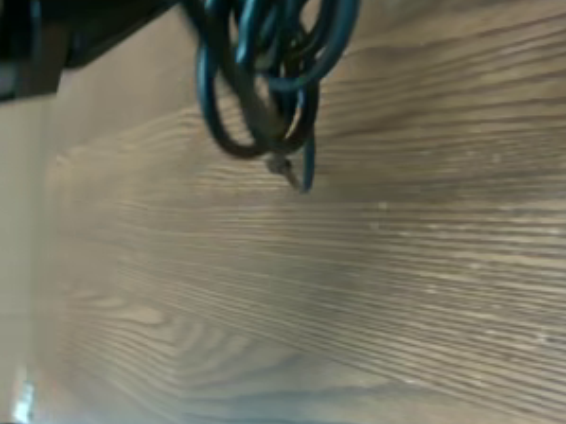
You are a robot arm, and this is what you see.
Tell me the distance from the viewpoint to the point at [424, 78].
27.4 centimeters
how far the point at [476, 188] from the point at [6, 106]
79.6 centimeters
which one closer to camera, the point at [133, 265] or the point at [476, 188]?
the point at [476, 188]
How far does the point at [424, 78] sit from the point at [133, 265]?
35.8 centimeters
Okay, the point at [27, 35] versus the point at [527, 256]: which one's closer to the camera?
the point at [27, 35]
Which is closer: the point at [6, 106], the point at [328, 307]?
the point at [328, 307]
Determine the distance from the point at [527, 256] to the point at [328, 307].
12.0 centimeters
